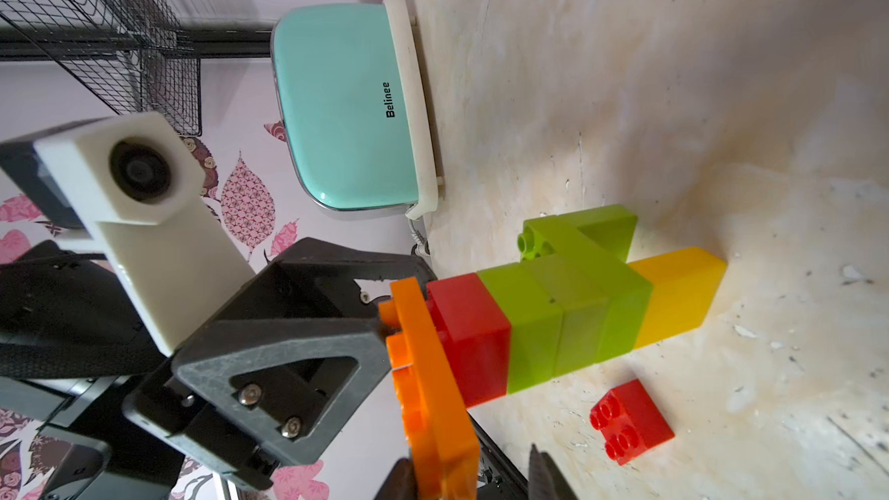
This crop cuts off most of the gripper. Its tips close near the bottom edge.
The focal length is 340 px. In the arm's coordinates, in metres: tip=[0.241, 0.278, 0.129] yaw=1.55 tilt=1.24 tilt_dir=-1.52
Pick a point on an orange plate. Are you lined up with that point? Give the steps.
Orange plate: at (434, 388)
Where the gripper would land if lowered straight down: (768, 371)
Gap right in the picture ≈ -0.009 m
Gap up in the picture ≈ 0.026 m (as if seen from straight overhead; perspective puts the point's pixel below the landing spot)
Picture right, in the arm's axes = (cos(yaw), sin(yaw)) = (cos(1.55), sin(1.55)) = (0.021, 1.000)
Picture up, in the arm's axes = (-sin(yaw), cos(yaw)) = (-1.000, 0.021)
Move = gap right × picture right + gap up × picture up = -0.009 × (0.021, 1.000) + 0.026 × (-1.000, 0.021) = (-0.026, -0.008) m
New position = tip + move = (0.241, 0.278) + (-0.026, -0.008) = (0.215, 0.270) m
Distance to move = √((-0.026)² + (-0.008)²) = 0.027 m
Lined up (within 0.02 m)? 0.027 ≥ 0.02, so no
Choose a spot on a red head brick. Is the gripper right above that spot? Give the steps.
Red head brick: at (471, 335)
Where the gripper would land if lowered straight down: (768, 371)
Gap right in the picture ≈ -0.026 m
Gap up in the picture ≈ 0.024 m
Picture right, in the arm's axes = (cos(yaw), sin(yaw)) = (cos(1.55), sin(1.55)) = (0.021, 1.000)
Picture up, in the arm's axes = (-sin(yaw), cos(yaw)) = (-1.000, 0.021)
Move = gap right × picture right + gap up × picture up = -0.026 × (0.021, 1.000) + 0.024 × (-1.000, 0.021) = (-0.025, -0.025) m
New position = tip + move = (0.241, 0.278) + (-0.025, -0.025) = (0.216, 0.253) m
Distance to move = √((-0.025)² + (-0.025)²) = 0.035 m
Lined up (within 0.02 m)? 0.035 ≥ 0.02, so no
